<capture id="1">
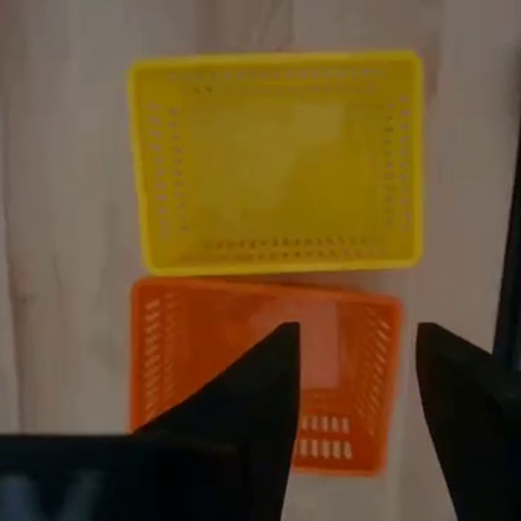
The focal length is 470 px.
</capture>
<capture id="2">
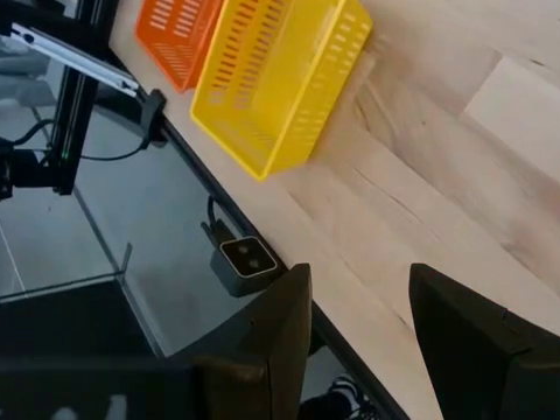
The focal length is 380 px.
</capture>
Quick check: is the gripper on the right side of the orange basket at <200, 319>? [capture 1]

Yes

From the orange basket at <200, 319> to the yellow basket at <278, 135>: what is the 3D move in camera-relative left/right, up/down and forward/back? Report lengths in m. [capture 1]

Right by 0.055 m, then up by 0.118 m, then back by 0.022 m

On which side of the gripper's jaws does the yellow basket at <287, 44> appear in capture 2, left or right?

Left

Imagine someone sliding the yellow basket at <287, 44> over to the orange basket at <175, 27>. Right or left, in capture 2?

Left

